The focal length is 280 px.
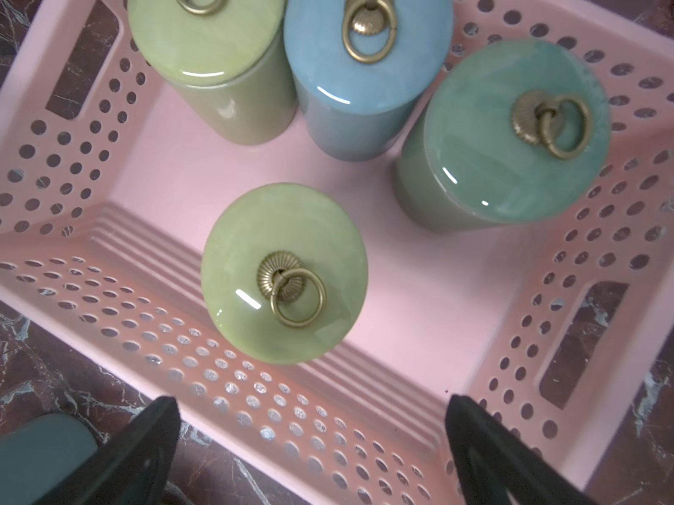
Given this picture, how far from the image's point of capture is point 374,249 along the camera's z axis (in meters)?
0.22

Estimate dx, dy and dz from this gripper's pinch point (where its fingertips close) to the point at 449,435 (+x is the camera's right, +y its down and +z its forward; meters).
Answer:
(0.046, 0.008, 0.006)

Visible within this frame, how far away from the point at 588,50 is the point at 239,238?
0.634ft

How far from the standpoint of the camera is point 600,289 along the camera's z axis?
22.6cm

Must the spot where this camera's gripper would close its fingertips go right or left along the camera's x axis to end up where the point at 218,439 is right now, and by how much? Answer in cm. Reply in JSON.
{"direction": "left", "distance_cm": 5.0}

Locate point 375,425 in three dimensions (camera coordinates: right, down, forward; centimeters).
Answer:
(2.7, 12.0, 21.8)

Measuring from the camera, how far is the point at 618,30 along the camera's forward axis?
143 mm

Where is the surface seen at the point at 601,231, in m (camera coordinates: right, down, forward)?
(0.155, -0.012, 0.184)

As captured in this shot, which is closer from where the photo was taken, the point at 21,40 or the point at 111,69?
the point at 111,69

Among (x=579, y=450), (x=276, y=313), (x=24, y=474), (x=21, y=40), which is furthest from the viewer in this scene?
(x=21, y=40)

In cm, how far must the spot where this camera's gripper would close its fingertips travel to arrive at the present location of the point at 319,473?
7.9

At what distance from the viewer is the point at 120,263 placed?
21.4 centimetres

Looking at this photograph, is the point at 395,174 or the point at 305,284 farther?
the point at 395,174

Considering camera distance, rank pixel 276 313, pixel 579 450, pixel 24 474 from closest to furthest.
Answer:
pixel 276 313 < pixel 579 450 < pixel 24 474

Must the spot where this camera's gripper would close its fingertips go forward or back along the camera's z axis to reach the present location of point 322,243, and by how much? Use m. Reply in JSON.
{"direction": "forward", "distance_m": 0.031}

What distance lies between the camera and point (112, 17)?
0.22 metres

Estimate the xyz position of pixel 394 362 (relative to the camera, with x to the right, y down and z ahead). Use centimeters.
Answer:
(4.2, 7.7, 22.0)

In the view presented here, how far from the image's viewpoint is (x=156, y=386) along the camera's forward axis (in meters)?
0.14

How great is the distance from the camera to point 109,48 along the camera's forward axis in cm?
21.7

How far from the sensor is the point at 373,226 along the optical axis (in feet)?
0.72

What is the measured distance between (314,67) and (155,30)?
0.256 ft

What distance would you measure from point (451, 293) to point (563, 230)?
8.2 cm

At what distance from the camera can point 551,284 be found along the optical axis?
0.20 metres

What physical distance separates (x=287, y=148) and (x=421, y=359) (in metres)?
0.18

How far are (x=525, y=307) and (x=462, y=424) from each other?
147 millimetres

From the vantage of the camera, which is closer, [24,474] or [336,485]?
[336,485]

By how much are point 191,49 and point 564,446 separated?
0.808 ft
